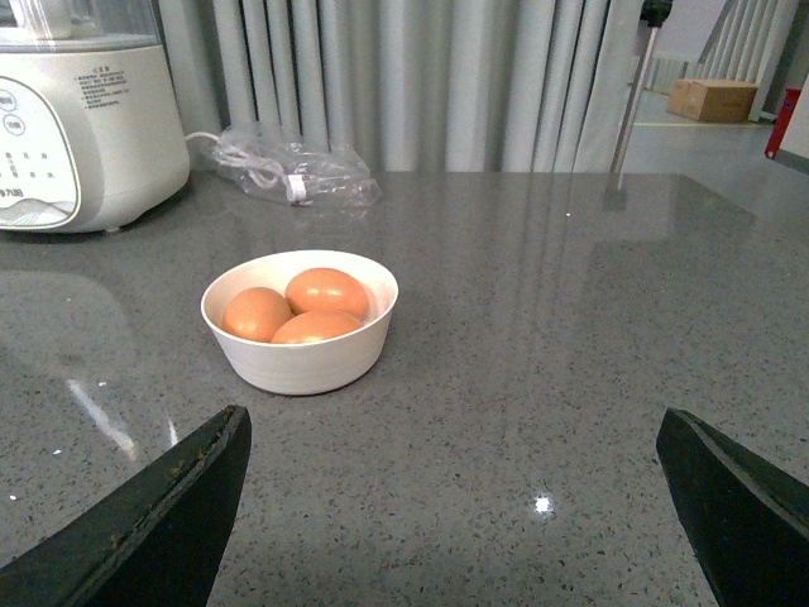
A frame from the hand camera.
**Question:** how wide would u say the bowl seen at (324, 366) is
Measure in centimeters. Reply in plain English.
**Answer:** 10.4 centimeters wide.

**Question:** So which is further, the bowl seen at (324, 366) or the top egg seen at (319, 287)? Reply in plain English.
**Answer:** My answer is the top egg.

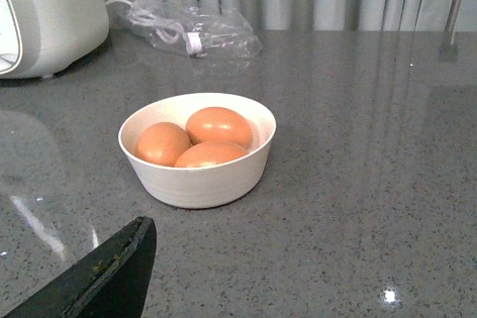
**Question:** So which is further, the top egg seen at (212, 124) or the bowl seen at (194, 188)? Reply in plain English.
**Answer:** My answer is the top egg.

